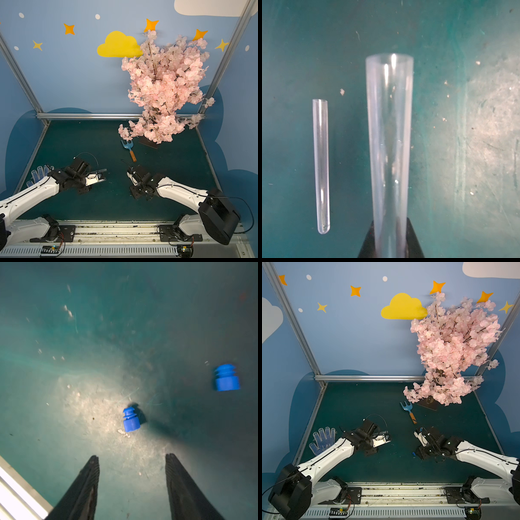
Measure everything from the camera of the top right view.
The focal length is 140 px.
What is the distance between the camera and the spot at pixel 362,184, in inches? 6.4 in.
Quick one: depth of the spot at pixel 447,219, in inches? 5.7 in.
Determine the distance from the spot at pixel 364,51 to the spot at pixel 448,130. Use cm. 11.7 cm.
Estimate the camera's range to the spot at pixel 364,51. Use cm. 15.9 cm.
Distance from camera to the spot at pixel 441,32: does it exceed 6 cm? Yes.
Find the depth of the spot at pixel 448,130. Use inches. 5.7 in.
